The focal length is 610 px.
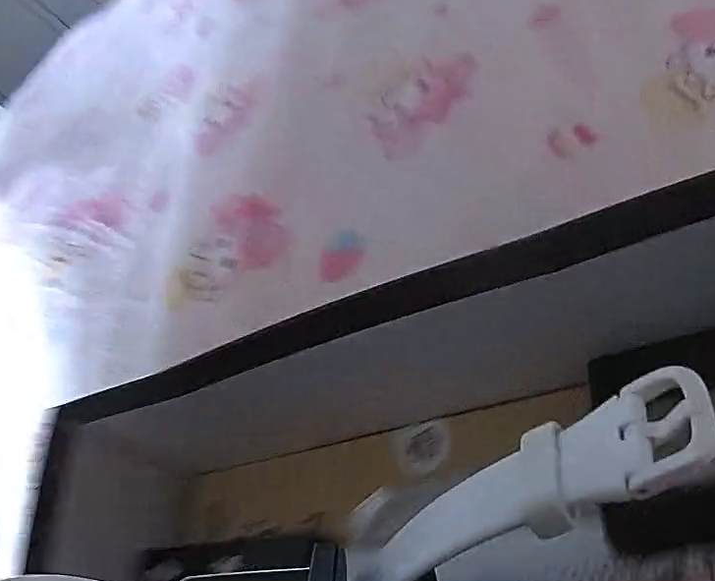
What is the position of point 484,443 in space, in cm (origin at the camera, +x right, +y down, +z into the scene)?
(4.6, 5.5, 21.2)

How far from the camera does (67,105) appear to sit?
2.634ft

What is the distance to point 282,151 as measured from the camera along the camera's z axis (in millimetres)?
418

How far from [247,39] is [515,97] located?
332 millimetres

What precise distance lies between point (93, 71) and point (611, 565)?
36.15 inches

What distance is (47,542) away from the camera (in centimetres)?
21.9

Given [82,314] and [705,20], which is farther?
[82,314]

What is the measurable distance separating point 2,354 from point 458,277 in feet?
1.673

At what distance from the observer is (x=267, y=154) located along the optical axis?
1.397 feet

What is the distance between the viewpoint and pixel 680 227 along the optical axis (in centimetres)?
14.7

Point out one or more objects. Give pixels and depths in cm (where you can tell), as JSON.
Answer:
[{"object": "buckle strap", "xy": [578, 464]}, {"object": "pink cartoon-print bed cover", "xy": [665, 24], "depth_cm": 28.0}]

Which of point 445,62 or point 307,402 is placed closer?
point 307,402

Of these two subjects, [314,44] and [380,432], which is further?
[314,44]

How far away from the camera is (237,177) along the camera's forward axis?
1.416ft

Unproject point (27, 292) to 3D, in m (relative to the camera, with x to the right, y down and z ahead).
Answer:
(-0.311, -0.009, 0.517)

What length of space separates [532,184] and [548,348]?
117 mm

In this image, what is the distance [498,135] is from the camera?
0.311 meters

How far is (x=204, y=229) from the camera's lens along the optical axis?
420mm
